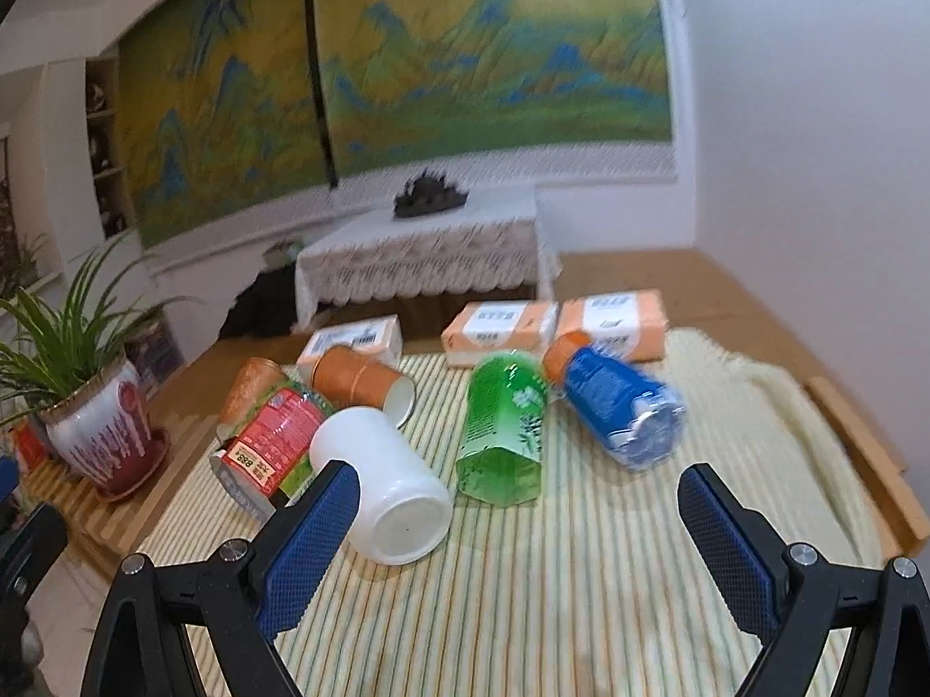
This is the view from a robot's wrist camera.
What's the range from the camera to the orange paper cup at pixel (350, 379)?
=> 0.352 meters
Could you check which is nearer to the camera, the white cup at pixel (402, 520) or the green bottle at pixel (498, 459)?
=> the white cup
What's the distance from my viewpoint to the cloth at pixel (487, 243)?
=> 1.050 meters
